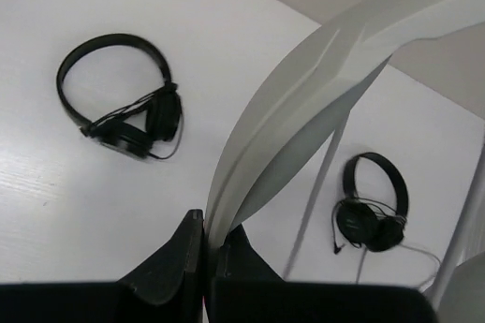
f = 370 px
Wiping the photo from its left edge toward its right edge, which gets reached sooner, the headphones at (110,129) or the earcup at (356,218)?
A. the headphones
B. the earcup

A

Setting something down next to the earcup but not between the earcup and the headphones, which side of the earcup should it go, right or left?
A. right
B. left

A

Picture a shutter sliding up over the image from the bottom. Which gets covered first: the earcup or the headphones?
A. the earcup
B. the headphones

A

Which of the earcup or the headphones survives longer if the picture is cropped downward from its top?
A. the headphones
B. the earcup

B

